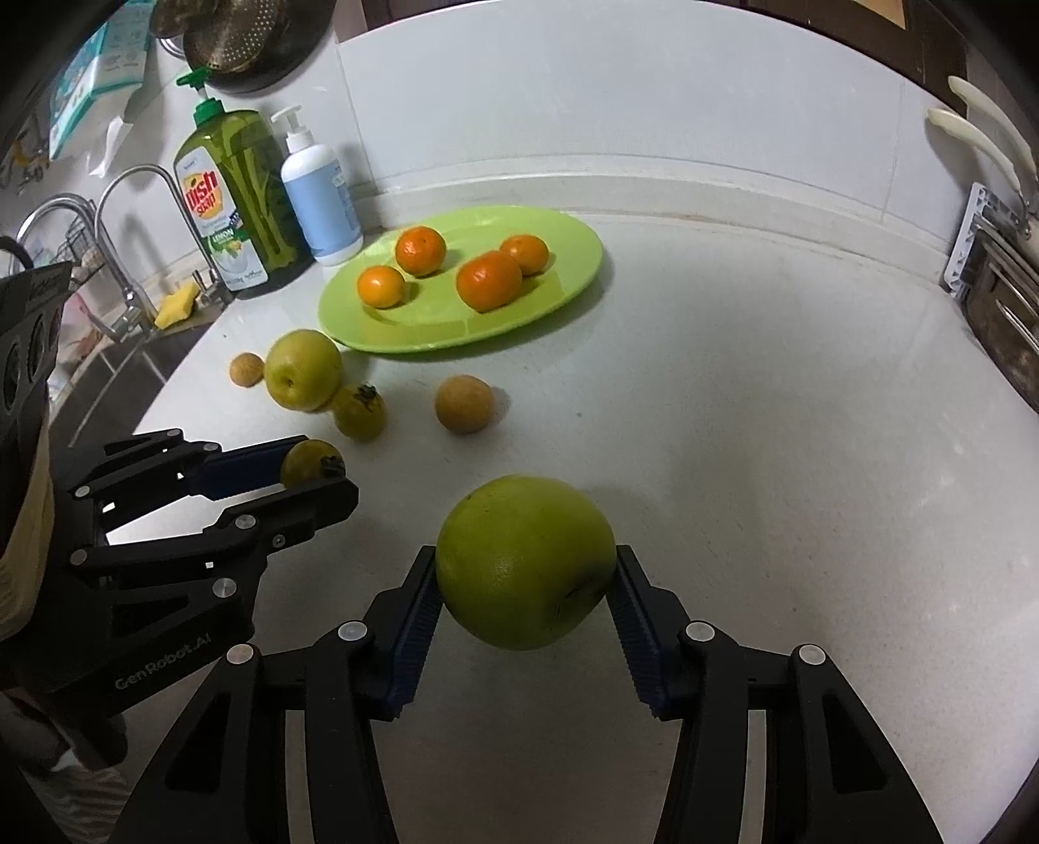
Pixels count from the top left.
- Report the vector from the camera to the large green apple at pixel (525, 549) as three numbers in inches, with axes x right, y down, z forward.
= [0.0, 0.9, 3.4]
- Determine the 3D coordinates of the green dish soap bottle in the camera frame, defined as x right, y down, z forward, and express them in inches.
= [-11.5, -8.6, 11.3]
